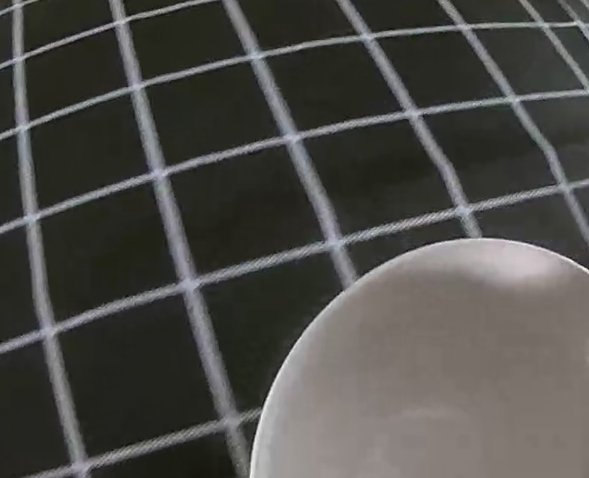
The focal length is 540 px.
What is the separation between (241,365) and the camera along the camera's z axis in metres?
0.161

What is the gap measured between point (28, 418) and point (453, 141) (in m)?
0.185

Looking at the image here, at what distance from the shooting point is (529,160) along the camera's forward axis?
0.202 meters

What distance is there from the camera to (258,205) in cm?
18.5

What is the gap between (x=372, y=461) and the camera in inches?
5.12

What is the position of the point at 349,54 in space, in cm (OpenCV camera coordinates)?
(2.4, -8.1, 22.0)

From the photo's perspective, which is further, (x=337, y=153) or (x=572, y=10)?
(x=572, y=10)

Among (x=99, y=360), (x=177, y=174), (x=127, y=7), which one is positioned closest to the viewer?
(x=99, y=360)

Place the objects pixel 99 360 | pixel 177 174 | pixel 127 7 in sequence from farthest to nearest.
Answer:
pixel 127 7 > pixel 177 174 > pixel 99 360

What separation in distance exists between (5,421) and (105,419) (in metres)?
0.037

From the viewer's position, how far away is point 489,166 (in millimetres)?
199

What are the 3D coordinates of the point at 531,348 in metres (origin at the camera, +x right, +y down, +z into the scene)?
(0.064, 0.027, 0.130)

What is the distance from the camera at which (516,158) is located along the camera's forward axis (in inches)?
7.94

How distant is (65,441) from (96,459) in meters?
0.012

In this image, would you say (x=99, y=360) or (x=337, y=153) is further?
(x=337, y=153)

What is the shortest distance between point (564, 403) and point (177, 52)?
197 mm

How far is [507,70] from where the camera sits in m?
0.224

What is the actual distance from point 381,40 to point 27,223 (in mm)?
165

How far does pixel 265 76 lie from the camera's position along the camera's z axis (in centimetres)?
21.2

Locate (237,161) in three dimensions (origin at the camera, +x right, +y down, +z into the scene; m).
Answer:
(-0.020, -0.029, 0.193)

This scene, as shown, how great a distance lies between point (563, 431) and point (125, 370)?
13.4cm

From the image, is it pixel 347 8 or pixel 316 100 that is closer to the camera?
pixel 316 100

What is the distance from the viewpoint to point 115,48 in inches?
8.62
